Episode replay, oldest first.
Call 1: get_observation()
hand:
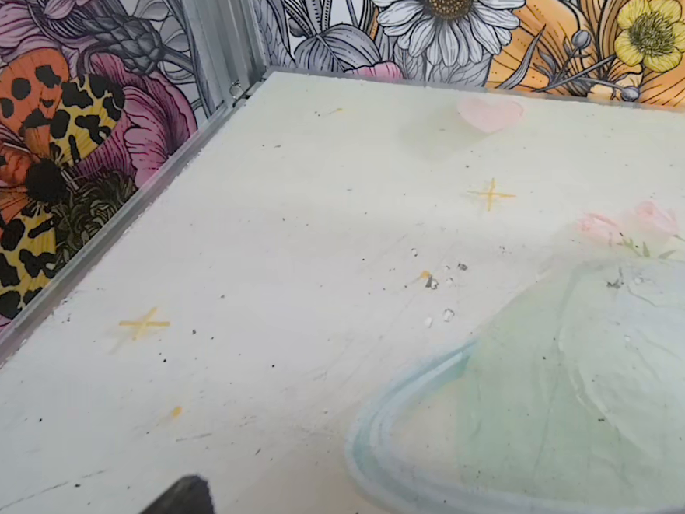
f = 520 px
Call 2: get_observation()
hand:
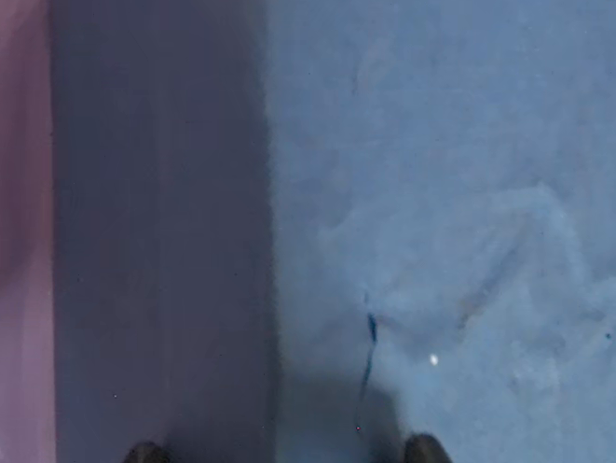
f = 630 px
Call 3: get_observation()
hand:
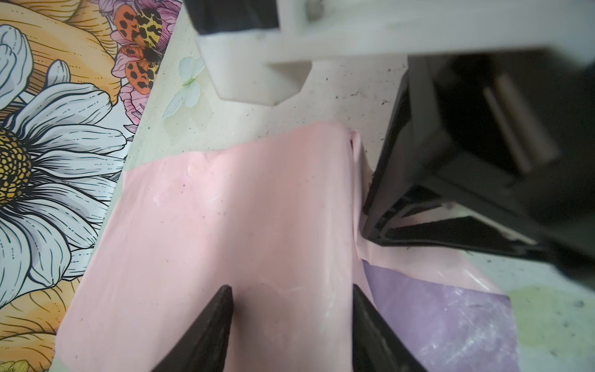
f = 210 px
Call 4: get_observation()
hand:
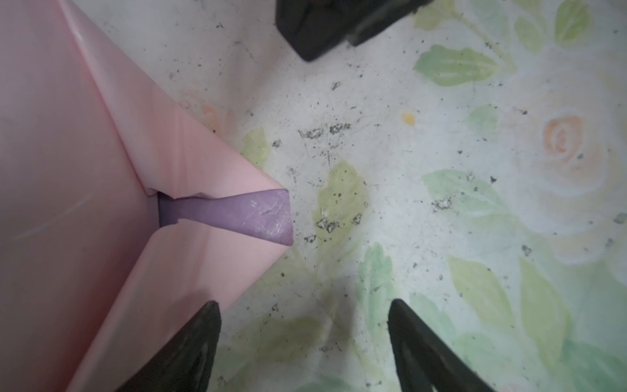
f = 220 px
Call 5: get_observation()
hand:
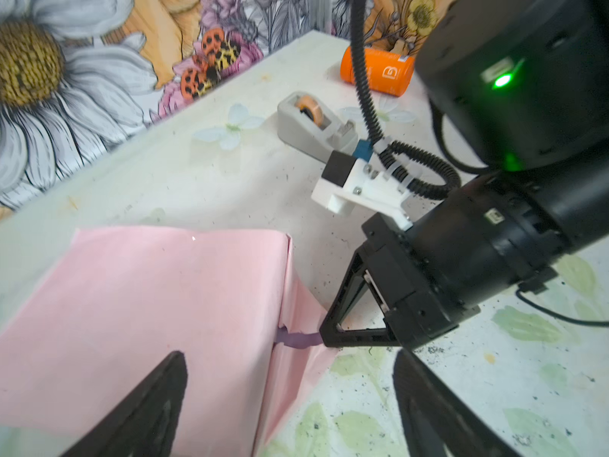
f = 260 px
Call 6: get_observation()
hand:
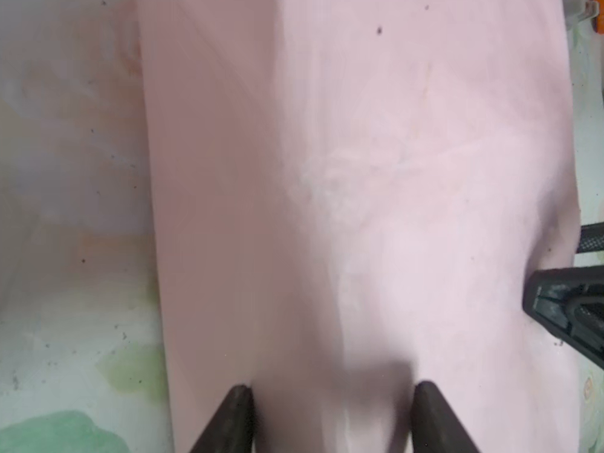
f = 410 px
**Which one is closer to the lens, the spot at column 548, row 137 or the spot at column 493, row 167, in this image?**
spot at column 493, row 167

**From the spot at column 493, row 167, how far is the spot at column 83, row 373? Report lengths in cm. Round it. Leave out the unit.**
14

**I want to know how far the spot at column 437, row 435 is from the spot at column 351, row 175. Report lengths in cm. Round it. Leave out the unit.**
5

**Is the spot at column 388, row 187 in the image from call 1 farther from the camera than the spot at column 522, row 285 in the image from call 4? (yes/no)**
yes

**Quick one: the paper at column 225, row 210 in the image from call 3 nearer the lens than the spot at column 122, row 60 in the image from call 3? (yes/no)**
yes

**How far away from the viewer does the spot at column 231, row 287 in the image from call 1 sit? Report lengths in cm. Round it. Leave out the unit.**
29

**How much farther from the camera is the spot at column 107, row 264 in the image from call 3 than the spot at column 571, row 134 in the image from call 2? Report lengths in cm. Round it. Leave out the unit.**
3

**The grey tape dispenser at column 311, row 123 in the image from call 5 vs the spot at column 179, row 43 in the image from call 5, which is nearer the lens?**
grey tape dispenser at column 311, row 123 in the image from call 5

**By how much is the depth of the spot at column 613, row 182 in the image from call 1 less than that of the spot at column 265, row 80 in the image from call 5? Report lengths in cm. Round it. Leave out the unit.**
18

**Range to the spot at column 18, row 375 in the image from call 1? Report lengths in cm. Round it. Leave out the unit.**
28

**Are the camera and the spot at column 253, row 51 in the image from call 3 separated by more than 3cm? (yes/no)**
yes

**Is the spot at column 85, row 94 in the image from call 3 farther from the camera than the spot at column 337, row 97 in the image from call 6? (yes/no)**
yes

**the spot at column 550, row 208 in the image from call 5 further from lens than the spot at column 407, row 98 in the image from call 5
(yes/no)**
no

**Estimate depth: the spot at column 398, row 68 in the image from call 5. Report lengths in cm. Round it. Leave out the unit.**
40

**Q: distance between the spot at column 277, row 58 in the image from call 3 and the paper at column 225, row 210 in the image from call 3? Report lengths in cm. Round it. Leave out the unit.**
8

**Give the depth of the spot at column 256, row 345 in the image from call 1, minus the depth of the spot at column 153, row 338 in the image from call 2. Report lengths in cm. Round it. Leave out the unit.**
17

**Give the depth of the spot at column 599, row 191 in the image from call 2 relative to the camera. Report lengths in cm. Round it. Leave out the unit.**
13

